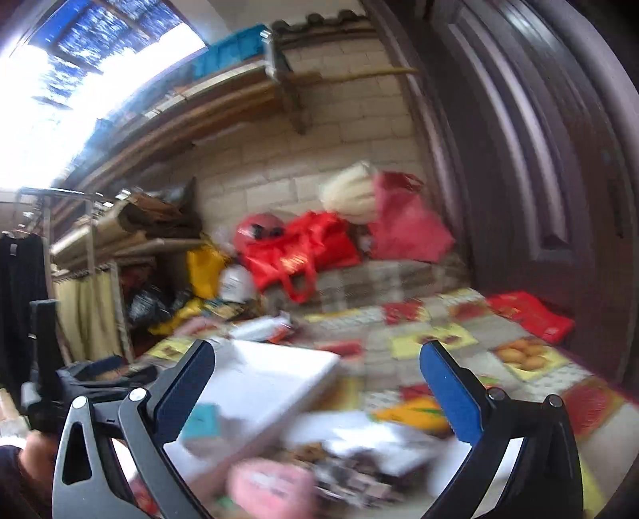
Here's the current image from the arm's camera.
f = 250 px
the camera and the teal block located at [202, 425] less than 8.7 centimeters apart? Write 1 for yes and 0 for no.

0

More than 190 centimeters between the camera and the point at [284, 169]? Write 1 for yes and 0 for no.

0

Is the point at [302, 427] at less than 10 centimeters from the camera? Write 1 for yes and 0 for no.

0

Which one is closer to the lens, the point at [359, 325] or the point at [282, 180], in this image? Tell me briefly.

The point at [359, 325], I think.

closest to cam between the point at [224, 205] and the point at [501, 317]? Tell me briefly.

The point at [501, 317], it seems.

